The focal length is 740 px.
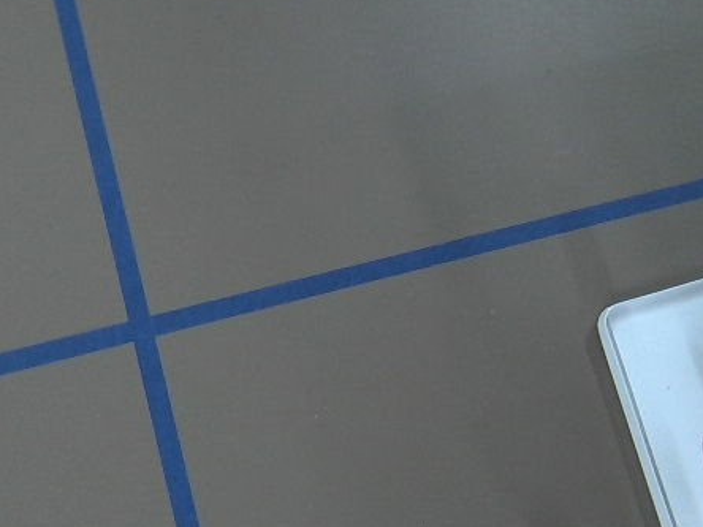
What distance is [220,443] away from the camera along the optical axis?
0.338 metres

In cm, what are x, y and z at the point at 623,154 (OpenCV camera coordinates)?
(14.5, -5.8, 39.8)

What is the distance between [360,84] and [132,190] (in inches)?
5.02

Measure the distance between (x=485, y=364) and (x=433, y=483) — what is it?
6.3cm

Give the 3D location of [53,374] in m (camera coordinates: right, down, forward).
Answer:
(-0.137, 0.051, 0.336)

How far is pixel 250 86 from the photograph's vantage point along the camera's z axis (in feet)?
1.244

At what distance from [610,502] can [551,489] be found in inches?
1.20

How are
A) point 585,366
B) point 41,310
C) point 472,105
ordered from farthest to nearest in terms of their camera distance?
point 472,105 > point 585,366 > point 41,310

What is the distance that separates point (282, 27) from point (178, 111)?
0.071 metres

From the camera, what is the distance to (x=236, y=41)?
383 mm

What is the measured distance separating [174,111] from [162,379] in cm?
13.3

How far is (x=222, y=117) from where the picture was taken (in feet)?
1.225

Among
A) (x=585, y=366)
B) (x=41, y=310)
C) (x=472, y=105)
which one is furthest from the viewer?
(x=472, y=105)

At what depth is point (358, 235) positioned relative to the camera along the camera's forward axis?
369 mm

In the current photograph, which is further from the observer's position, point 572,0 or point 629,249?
point 572,0

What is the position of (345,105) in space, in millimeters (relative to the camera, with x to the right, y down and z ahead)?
(-3, -81, 384)

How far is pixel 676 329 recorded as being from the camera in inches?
14.87

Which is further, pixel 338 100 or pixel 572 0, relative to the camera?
pixel 572 0

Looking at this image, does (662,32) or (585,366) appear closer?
(585,366)

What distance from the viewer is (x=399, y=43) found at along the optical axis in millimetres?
395

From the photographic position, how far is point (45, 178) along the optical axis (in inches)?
13.99

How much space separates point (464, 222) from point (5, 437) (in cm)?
24.0

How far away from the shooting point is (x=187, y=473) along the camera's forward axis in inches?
13.12
